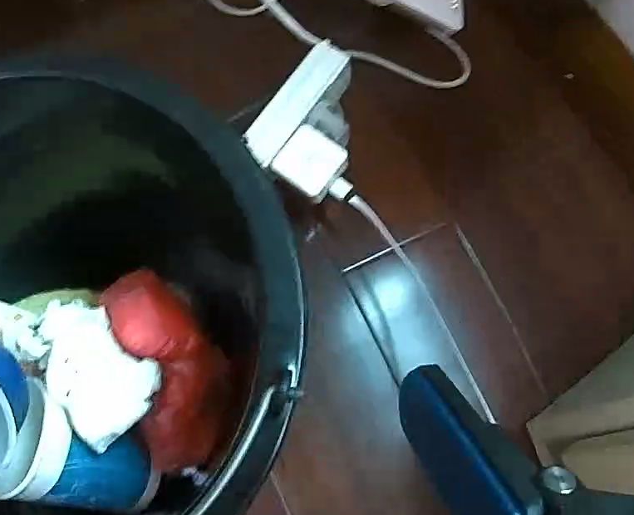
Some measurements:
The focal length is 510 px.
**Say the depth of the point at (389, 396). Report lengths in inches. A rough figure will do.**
16

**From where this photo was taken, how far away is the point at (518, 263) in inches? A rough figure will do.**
19

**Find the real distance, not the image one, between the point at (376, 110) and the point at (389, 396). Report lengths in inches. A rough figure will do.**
11

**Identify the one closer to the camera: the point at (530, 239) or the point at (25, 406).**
point at (25, 406)

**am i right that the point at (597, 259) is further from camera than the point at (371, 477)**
Yes

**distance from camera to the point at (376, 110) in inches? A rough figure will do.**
20

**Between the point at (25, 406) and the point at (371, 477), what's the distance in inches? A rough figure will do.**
11

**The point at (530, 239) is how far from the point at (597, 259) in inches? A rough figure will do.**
4

